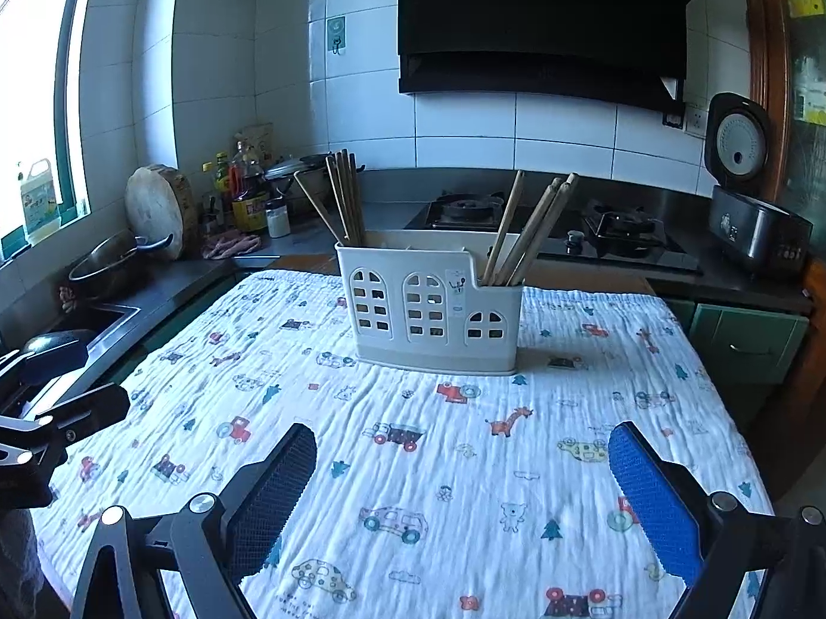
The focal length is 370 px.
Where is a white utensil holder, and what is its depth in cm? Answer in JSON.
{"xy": [419, 310], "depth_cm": 37.3}
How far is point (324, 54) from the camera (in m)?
0.967
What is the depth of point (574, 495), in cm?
26.5
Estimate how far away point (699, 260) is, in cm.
79.9
